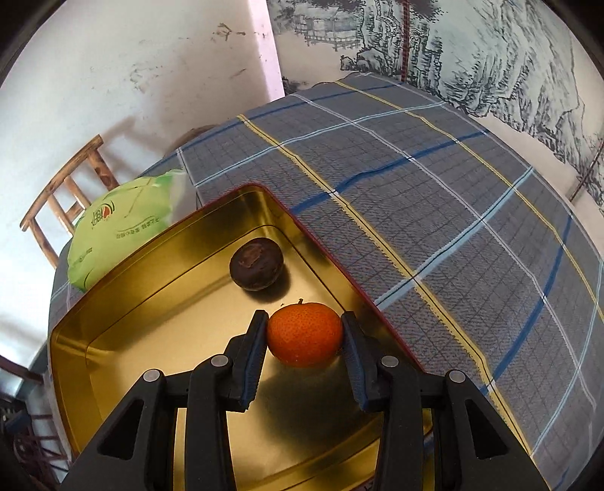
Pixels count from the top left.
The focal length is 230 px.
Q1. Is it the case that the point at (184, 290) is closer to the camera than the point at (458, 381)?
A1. no

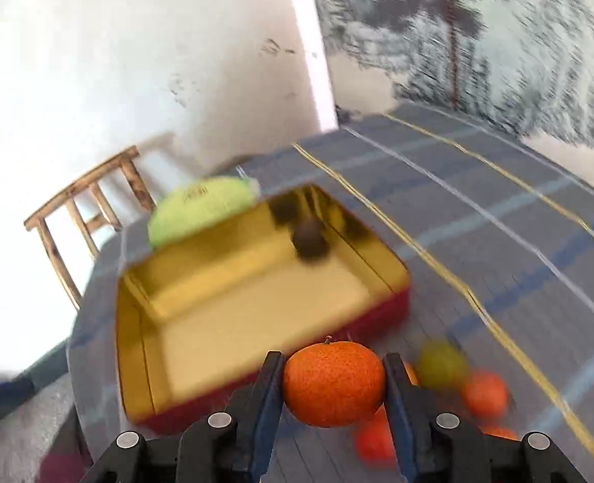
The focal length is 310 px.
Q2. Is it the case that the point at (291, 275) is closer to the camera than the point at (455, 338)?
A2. no

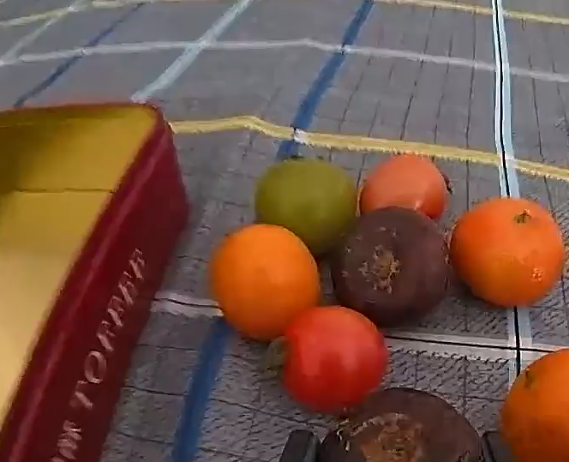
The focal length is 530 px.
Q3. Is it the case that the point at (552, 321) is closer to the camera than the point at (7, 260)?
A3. yes

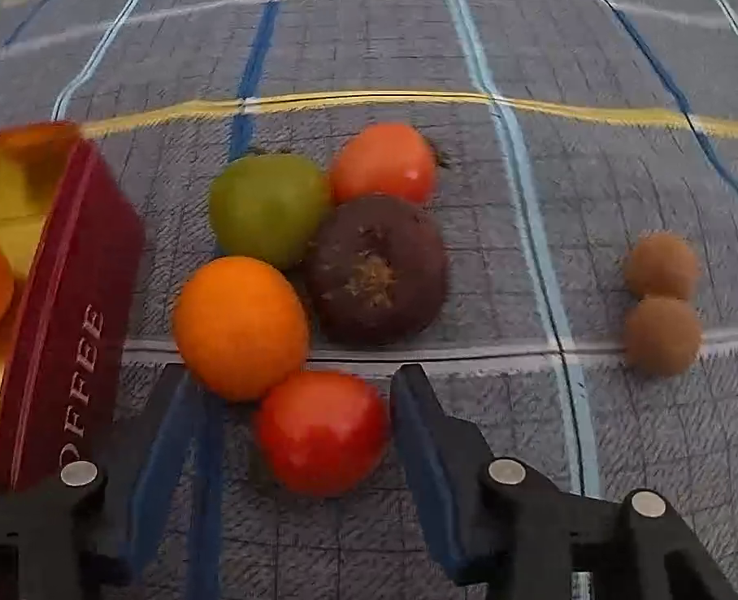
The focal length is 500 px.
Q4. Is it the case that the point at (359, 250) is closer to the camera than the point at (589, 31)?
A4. yes

